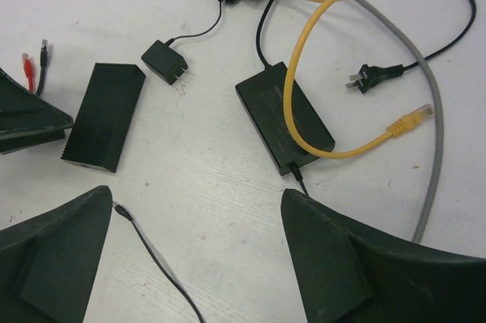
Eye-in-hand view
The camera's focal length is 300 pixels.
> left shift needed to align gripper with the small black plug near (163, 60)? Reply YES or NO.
YES
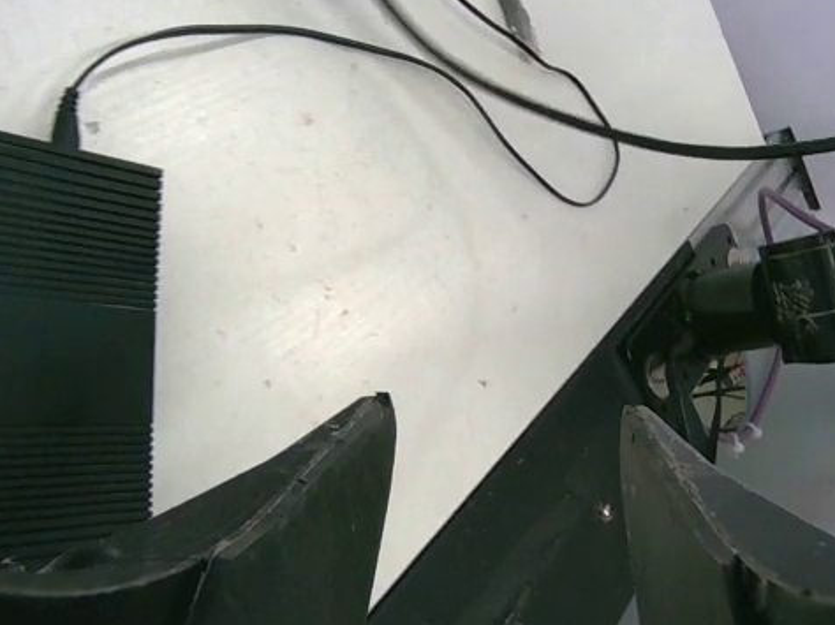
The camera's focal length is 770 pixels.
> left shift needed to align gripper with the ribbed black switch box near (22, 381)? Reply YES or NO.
YES
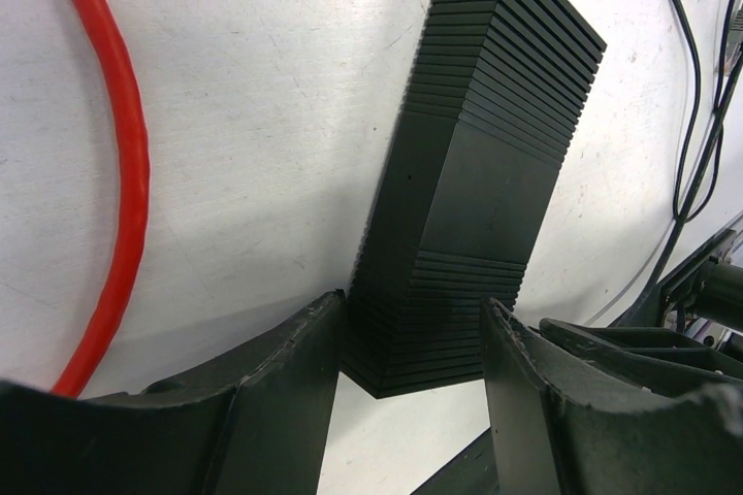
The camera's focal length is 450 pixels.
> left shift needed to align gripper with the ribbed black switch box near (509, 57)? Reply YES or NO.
NO
